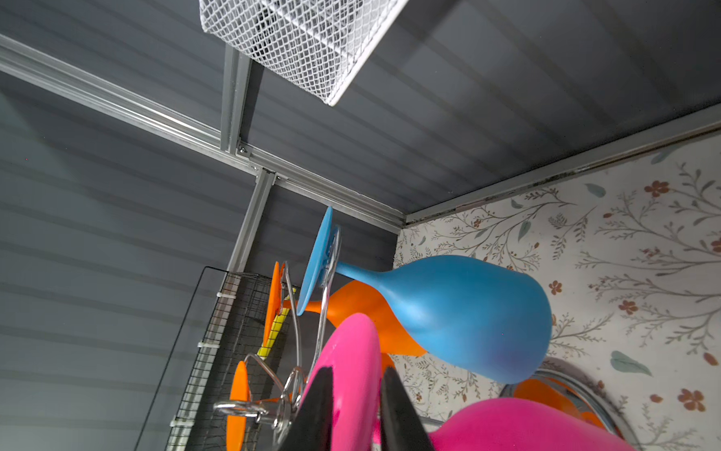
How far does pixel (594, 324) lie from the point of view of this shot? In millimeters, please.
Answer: Close to 318 mm.
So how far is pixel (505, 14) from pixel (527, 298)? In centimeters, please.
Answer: Somewhere around 25.0 cm.
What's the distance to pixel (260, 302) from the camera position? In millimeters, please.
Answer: Close to 589 mm.
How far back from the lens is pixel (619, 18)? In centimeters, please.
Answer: Approximately 25.0 cm.
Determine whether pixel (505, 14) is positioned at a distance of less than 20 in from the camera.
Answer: Yes.
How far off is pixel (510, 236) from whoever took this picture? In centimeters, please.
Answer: Looks like 44.8 cm.
